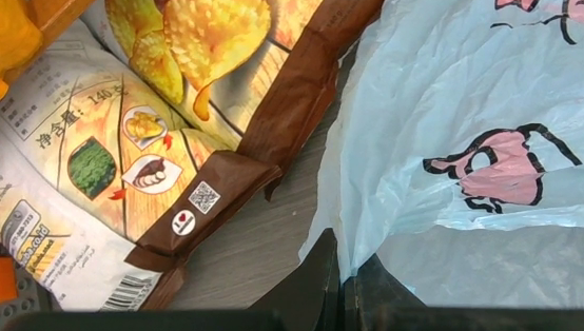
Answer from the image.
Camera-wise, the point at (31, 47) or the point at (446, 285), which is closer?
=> the point at (31, 47)
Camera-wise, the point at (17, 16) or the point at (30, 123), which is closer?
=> the point at (17, 16)
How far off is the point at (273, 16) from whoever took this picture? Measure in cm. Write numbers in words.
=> twenty-nine centimetres
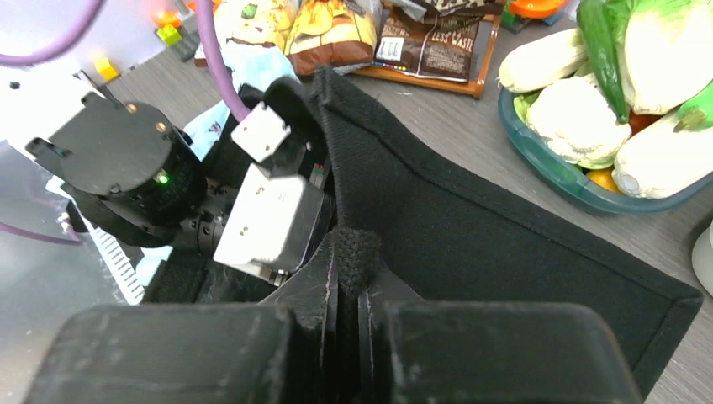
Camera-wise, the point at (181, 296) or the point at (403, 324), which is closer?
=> the point at (403, 324)
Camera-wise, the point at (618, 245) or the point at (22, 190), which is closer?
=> the point at (618, 245)
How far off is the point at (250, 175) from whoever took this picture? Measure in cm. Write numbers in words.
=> eighteen centimetres
